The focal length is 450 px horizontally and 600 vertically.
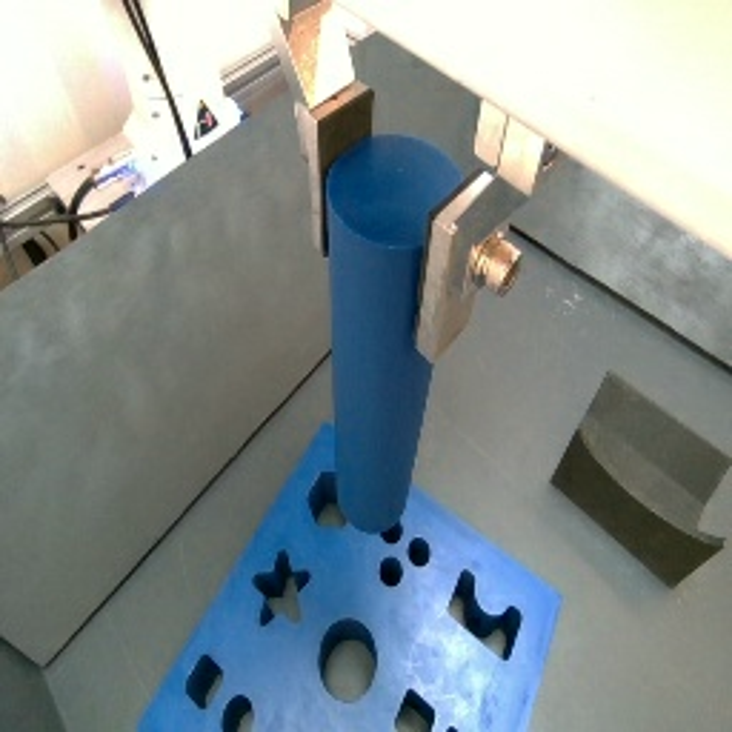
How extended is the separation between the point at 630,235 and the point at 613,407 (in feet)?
0.61

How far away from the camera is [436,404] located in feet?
1.61

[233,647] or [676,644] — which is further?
[676,644]

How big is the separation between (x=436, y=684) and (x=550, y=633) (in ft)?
0.30

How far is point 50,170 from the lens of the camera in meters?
0.72

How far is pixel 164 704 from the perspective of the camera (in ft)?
1.04

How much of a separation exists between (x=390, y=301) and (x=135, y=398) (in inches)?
13.58

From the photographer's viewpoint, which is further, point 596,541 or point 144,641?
point 596,541

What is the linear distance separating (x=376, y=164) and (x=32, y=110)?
0.77 meters

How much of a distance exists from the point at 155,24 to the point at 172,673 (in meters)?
0.48

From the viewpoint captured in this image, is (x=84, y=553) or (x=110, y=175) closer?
(x=84, y=553)

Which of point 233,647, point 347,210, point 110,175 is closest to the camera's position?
point 347,210

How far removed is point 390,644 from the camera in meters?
0.33

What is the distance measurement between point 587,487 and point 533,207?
0.31 metres

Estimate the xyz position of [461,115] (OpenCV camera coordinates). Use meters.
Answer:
(0.147, -0.268, 0.627)

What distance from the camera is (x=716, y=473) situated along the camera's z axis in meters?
0.41

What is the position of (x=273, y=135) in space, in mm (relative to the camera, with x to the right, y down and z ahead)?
(-90, -188, 479)

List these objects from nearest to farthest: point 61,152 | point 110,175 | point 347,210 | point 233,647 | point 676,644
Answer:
point 347,210
point 233,647
point 676,644
point 110,175
point 61,152

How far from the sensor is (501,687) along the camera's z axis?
1.039 feet

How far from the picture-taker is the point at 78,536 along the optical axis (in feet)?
1.26

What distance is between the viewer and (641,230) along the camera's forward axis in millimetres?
535

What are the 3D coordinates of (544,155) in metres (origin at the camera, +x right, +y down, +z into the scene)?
(0.042, -0.036, 0.101)

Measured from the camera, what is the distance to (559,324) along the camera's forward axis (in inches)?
21.29
